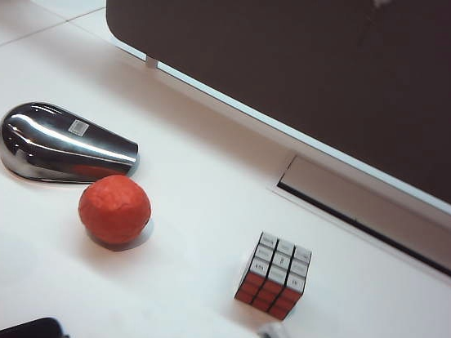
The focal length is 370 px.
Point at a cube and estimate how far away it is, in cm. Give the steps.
Position in the image: (271, 286)
Edge pixels: (261, 310), (291, 242)
Size in pixels = √((291 - 261)² + (310 - 242)²) = 74 px
Physical size ≈ 7.9 cm
Depth = focal length × physical size / size in pixels = 370 × 7.9 / 74 = 39.5 cm
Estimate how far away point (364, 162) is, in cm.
59.8
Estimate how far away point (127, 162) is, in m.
0.481
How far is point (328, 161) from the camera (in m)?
0.616
